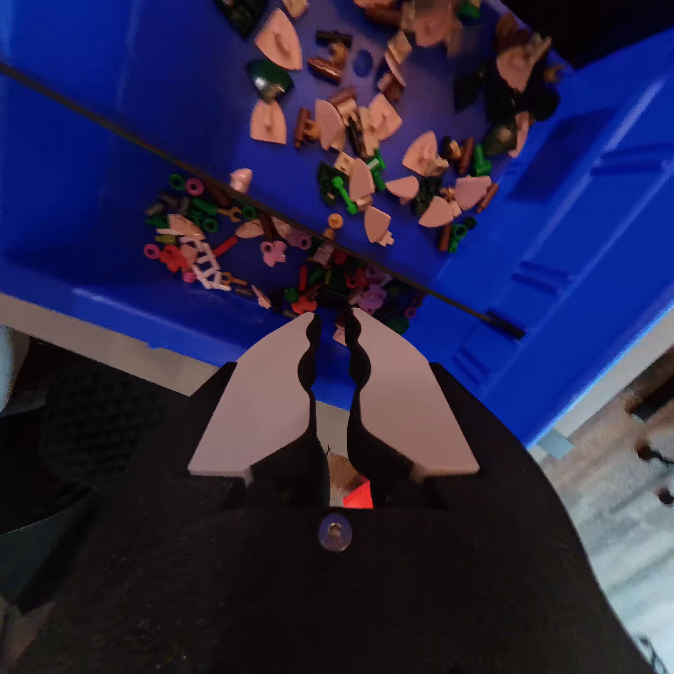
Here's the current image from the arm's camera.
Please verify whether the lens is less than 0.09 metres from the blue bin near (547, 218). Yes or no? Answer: No
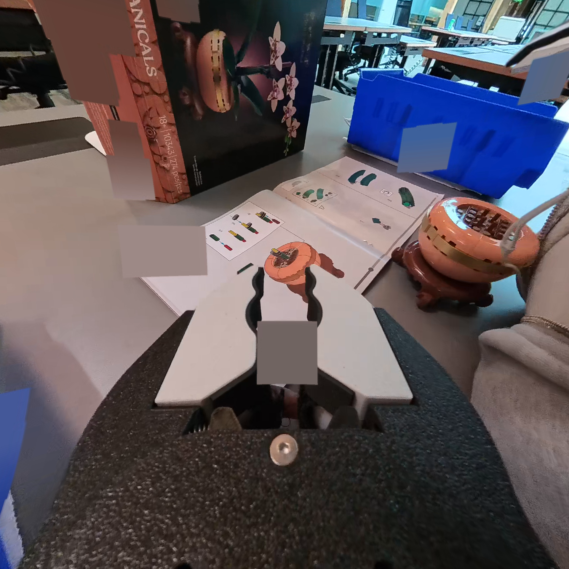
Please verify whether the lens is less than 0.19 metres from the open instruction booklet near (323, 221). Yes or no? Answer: No
